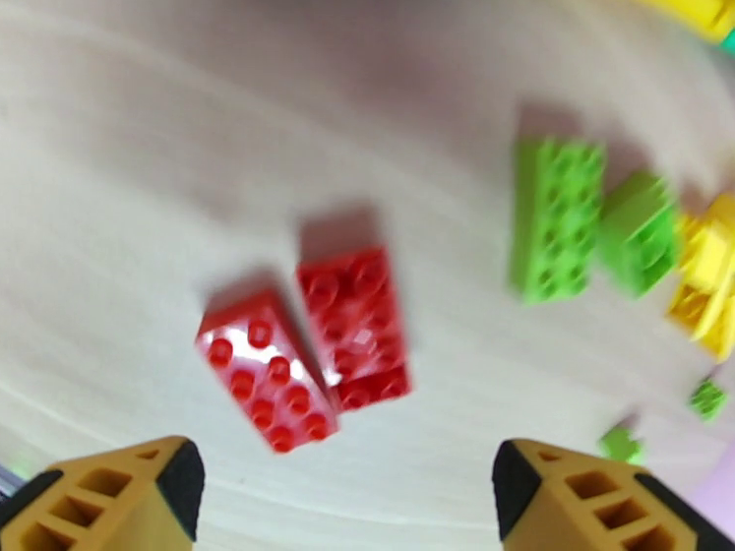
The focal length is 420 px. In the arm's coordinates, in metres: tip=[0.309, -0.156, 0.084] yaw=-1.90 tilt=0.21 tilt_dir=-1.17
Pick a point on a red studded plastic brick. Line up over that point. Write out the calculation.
Red studded plastic brick: pixel (247, 341)
Where the gripper would land: (324, 343)
Offset right in the image ≈ -0.027 m
Offset up in the image ≈ 0.001 m
Image right, in the arm's axes = (cos(yaw), sin(yaw)) = (cos(-1.90), sin(-1.90)) = (-0.323, -0.946)
Image up, in the arm's axes = (-sin(yaw), cos(yaw)) = (0.946, -0.323)
Move = offset right * image right + offset up * image up = -0.027 * (-0.323, -0.946) + 0.001 * (0.946, -0.323) = (0.010, 0.025) m
Goal = tip + move = (0.309, -0.156) + (0.010, 0.025) = (0.319, -0.131) m
Length of the move = sqrt(0.010^2 + 0.025^2) = 0.027 m
Already lined up (within 0.02 m)? 0.027 >= 0.02, so no
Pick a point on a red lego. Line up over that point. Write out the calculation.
Red lego: pixel (370, 390)
Where the gripper would land: (324, 343)
Offset right in the image ≈ 0.017 m
Offset up in the image ≈ -0.023 m
Image right, in the arm's axes = (cos(yaw), sin(yaw)) = (cos(-1.90), sin(-1.90)) = (-0.323, -0.946)
Image up, in the arm's axes = (-sin(yaw), cos(yaw)) = (0.946, -0.323)
Move = offset right * image right + offset up * image up = 0.017 * (-0.323, -0.946) + (-0.023) * (0.946, -0.323) = (-0.027, -0.009) m
Goal = tip + move = (0.309, -0.156) + (-0.027, -0.009) = (0.282, -0.165) m
Length of the move = sqrt((-0.027)^2 + (-0.009)^2) = 0.028 m
Already lined up (within 0.02 m)? 0.028 >= 0.02, so no
